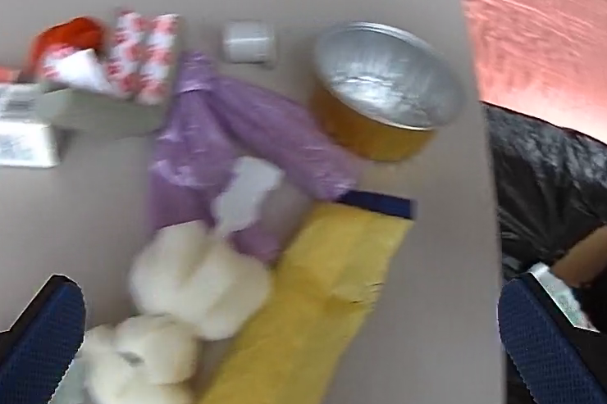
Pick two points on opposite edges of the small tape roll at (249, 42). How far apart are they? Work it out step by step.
True size ≈ 3.0 cm
Edge pixels: (221, 41), (276, 45)
Size in the image = √((276 - 221)² + (45 - 41)²) = 55 px
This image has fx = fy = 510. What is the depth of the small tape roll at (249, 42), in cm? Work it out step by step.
Distance from the camera = focal length × true size / size in the image = 510 × 3.0 / 55 = 27.8 cm
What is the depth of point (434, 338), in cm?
19.9
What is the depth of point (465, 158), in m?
0.273
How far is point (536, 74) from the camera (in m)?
0.895
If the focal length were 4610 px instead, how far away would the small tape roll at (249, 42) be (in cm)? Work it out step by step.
Distance from the camera = focal length × true size / size in the image = 4610 × 3.0 / 55 = 251.5 cm
